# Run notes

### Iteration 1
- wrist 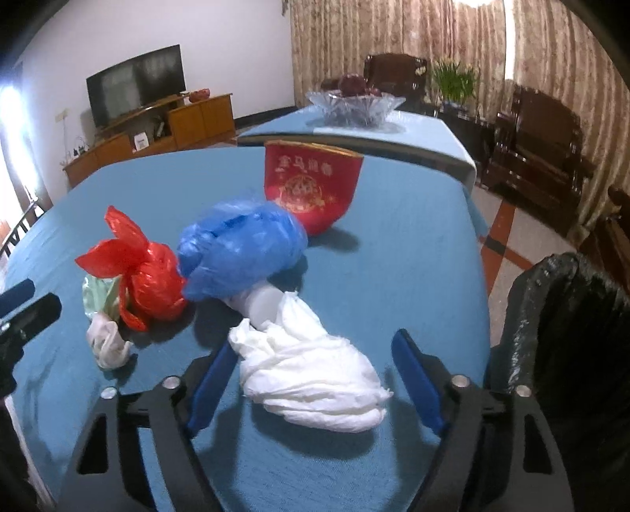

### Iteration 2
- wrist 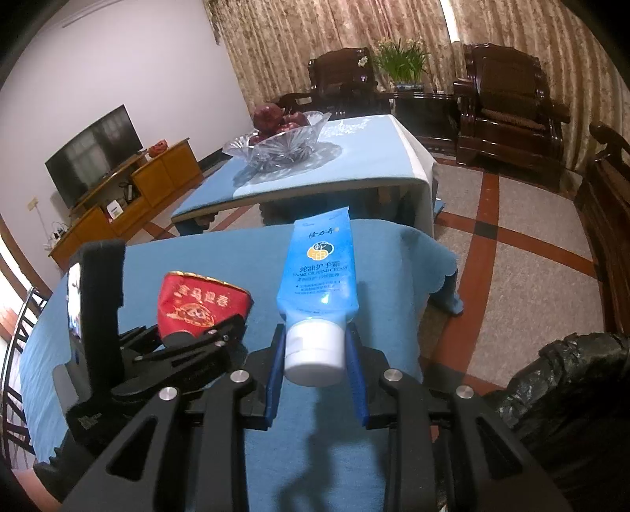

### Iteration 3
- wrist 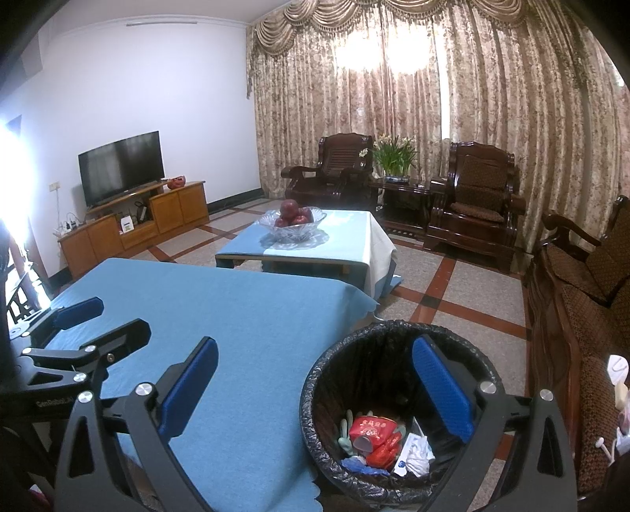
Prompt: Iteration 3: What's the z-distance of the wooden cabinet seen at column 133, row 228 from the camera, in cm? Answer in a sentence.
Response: The wooden cabinet seen at column 133, row 228 has a depth from the camera of 229.4 cm.

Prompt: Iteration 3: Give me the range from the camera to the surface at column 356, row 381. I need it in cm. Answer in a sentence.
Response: Measured from the camera, the surface at column 356, row 381 is 45.9 cm away.

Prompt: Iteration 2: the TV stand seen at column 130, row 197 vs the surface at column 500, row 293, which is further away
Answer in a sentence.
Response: Between the TV stand seen at column 130, row 197 and the surface at column 500, row 293, the object deeper in the scene is the TV stand seen at column 130, row 197.

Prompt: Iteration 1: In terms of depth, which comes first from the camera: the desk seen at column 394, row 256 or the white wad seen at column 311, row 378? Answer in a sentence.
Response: Of the desk seen at column 394, row 256 and the white wad seen at column 311, row 378, the lower depth value goes to the white wad.

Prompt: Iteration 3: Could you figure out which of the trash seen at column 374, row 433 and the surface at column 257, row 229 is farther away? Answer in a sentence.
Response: Comparing the trash seen at column 374, row 433 with the surface at column 257, row 229, the object at greater depth is the surface at column 257, row 229.

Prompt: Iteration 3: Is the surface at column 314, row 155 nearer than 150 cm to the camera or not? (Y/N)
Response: N

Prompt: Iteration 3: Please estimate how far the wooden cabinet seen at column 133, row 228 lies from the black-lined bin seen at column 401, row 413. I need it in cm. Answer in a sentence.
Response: The distance from the wooden cabinet seen at column 133, row 228 to the black-lined bin seen at column 401, row 413 is 311.7 cm.

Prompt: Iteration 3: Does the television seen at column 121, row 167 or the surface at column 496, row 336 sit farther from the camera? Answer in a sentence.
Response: Depth comparison of the television seen at column 121, row 167 and the surface at column 496, row 336: the farther is the television seen at column 121, row 167.

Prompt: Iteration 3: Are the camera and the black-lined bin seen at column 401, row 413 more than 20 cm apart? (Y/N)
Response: Y

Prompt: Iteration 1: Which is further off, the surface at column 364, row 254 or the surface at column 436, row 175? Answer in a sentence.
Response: Of the pair the surface at column 364, row 254 and the surface at column 436, row 175, the one farther out is the surface at column 436, row 175.

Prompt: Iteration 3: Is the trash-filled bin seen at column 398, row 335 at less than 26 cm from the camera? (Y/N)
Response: N

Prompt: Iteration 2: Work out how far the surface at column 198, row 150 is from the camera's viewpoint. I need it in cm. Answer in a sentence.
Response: The photo places the surface at column 198, row 150 at a depth of 277.8 cm.

